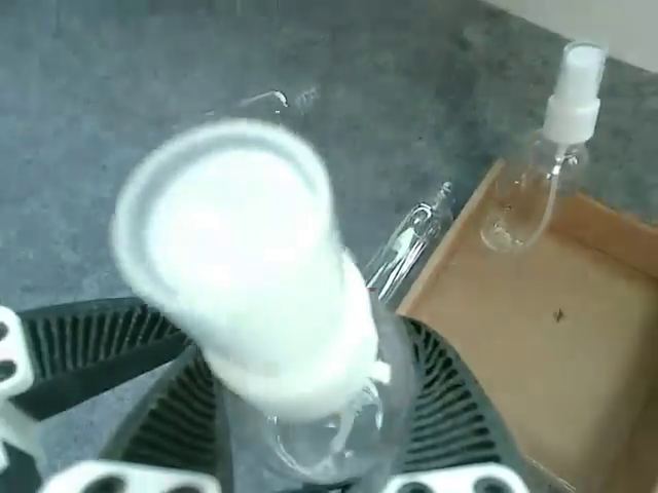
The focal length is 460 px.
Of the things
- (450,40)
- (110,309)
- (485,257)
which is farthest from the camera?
(450,40)

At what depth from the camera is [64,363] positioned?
0.406ft

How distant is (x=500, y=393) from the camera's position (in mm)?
277

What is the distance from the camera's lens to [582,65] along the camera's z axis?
198 millimetres

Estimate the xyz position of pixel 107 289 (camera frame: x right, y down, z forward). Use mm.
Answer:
(-159, 29, 318)

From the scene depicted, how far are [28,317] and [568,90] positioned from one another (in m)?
0.220

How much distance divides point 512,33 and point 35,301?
0.426m

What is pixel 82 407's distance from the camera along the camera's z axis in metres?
0.286

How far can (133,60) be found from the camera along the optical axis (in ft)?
1.341

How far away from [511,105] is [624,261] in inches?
5.76

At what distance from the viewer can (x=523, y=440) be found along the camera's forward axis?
0.266 m

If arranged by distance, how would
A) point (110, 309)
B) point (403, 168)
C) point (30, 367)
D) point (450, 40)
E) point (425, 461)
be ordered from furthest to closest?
point (450, 40) > point (403, 168) > point (110, 309) > point (30, 367) > point (425, 461)

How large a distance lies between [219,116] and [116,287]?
0.156 m

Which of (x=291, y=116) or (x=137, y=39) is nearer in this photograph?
(x=291, y=116)

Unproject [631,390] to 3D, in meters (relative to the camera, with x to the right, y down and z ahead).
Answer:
(0.172, 0.085, 0.274)

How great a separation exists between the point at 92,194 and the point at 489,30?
353mm

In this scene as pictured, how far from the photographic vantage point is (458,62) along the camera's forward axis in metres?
0.388

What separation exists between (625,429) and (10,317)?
0.301 meters

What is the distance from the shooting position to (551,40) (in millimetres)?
393

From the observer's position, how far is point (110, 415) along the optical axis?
0.283m

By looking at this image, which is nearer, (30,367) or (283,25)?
(30,367)

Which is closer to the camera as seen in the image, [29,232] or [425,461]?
[425,461]

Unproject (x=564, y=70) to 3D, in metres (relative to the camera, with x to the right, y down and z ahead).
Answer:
(0.098, -0.077, 0.203)
